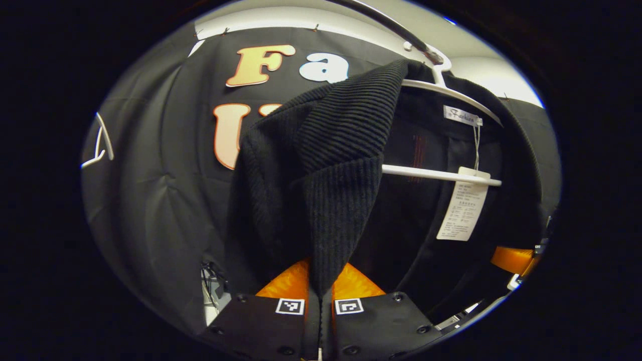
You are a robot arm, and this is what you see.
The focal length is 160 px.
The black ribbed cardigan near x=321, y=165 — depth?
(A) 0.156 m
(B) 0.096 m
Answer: B
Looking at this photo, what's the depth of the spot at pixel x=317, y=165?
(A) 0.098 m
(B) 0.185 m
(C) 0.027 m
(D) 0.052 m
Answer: A
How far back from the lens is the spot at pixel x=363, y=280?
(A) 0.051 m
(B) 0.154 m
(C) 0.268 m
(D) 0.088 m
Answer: D
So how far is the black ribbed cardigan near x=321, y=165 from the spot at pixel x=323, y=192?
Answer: 0.018 m
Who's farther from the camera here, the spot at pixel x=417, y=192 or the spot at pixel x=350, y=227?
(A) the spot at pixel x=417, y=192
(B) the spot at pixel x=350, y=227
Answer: A
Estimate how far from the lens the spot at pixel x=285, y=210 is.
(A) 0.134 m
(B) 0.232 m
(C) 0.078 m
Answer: A
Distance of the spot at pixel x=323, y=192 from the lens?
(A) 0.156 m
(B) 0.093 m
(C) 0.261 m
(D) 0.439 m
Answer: B
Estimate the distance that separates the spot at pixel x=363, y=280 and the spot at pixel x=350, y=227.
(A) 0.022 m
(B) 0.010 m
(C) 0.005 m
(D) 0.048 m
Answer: D
